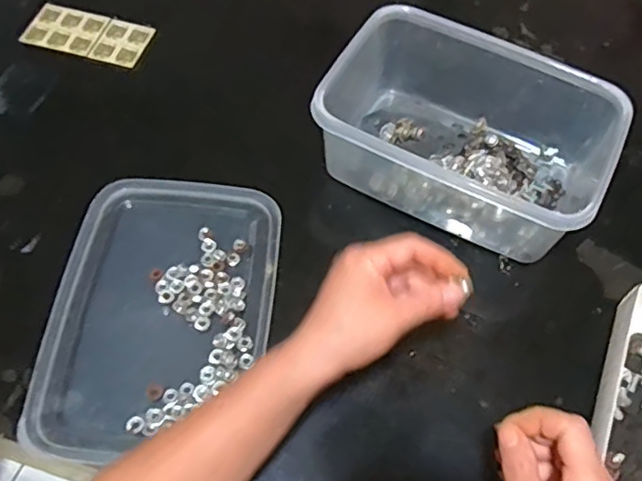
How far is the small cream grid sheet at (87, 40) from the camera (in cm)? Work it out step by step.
Edges: (30, 21), (146, 49)
True size ≈ 12.7 cm
Apparent size = √((146 - 30)² + (49 - 21)²) = 119 px
Focal length ≈ 600 px
Distance from the camera = focal length · true size / apparent size = 600 · 12.7 / 119 = 64.0 cm
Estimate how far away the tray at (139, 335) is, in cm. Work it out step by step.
Edges: (184, 181), (102, 466)
True size ≈ 23.7 cm
Apparent size = √((184 - 102)² + (466 - 181)²) = 297 px
Distance from the camera = focal length · true size / apparent size = 600 · 23.7 / 297 = 47.9 cm
